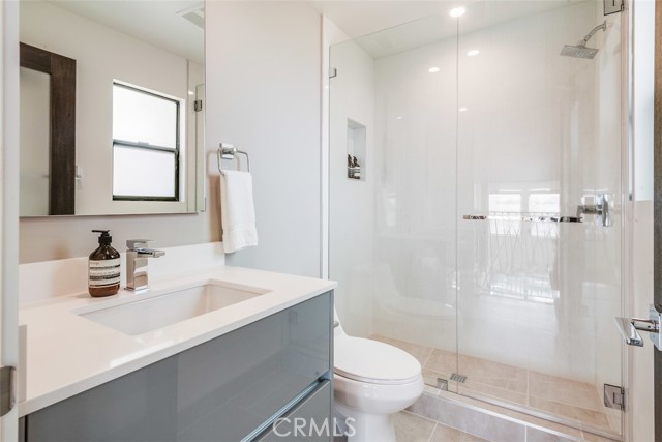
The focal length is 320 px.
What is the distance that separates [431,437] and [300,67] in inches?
83.5

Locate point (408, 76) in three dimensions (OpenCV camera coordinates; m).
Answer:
(0.57, -1.07, 2.38)

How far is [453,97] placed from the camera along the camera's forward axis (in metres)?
2.23

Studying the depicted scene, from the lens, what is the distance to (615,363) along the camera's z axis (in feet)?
5.01

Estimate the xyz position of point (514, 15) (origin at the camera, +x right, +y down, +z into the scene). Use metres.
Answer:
(1.14, -1.28, 2.00)

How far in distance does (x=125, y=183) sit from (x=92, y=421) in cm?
78

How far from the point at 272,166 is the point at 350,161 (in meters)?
0.85

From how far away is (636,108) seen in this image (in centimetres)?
126

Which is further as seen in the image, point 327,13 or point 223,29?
point 327,13

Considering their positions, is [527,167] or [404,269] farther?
[404,269]

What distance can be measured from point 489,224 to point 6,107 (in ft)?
7.56

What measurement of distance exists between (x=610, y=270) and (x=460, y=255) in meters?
0.80

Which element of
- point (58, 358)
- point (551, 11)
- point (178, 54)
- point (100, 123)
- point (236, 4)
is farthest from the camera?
point (551, 11)

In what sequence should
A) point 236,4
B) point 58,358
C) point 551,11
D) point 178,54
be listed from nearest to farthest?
point 58,358, point 178,54, point 236,4, point 551,11

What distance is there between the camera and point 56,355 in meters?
0.57

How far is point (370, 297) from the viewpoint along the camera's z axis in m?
2.52

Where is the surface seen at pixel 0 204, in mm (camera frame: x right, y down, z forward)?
(-341, -17, 332)

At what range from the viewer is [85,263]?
98 cm

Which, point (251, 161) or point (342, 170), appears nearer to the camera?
point (251, 161)

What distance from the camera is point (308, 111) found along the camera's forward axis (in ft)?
6.48

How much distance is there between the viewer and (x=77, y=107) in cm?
96

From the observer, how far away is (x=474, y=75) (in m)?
2.16

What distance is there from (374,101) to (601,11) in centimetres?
136
